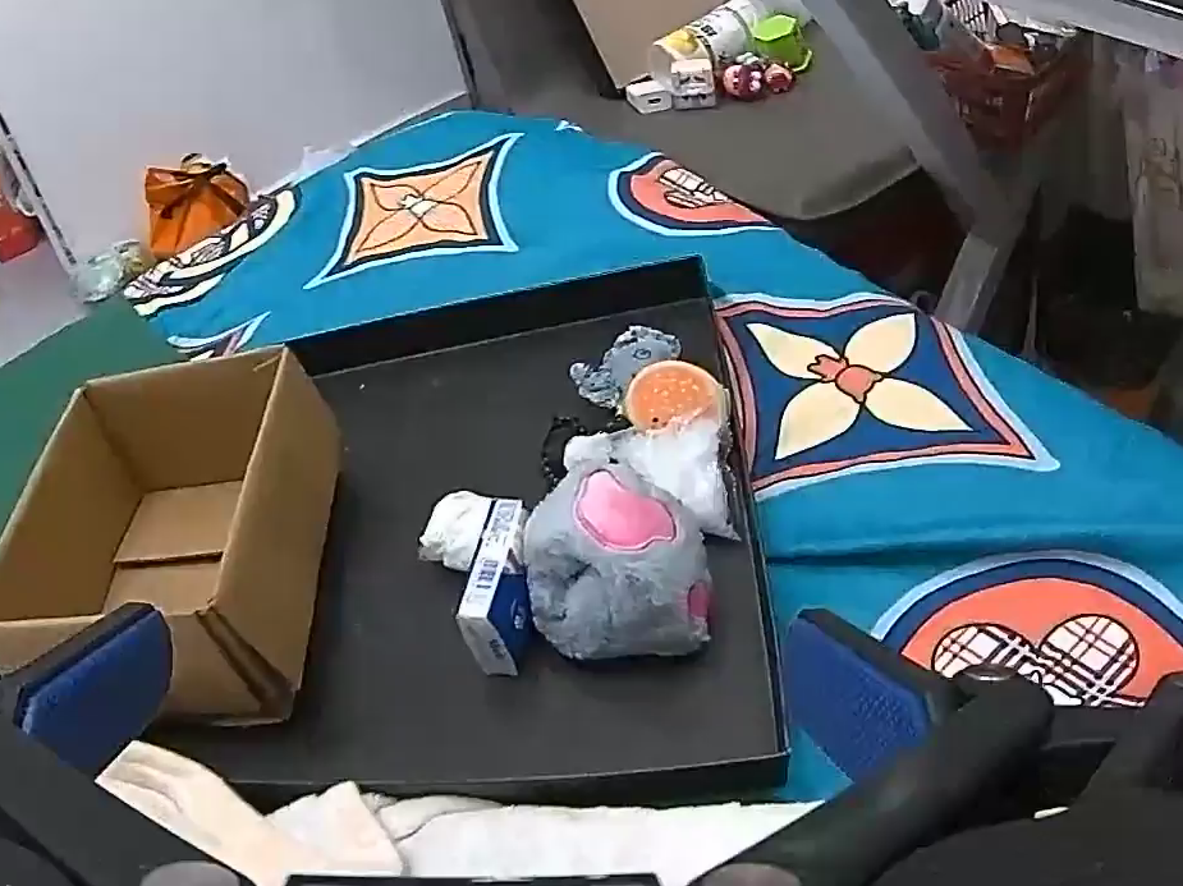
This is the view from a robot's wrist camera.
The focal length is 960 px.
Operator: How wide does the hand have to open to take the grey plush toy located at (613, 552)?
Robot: roughly 3.0 inches
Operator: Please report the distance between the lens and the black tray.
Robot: roughly 23.3 inches
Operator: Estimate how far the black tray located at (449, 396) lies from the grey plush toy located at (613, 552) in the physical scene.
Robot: roughly 9.0 inches
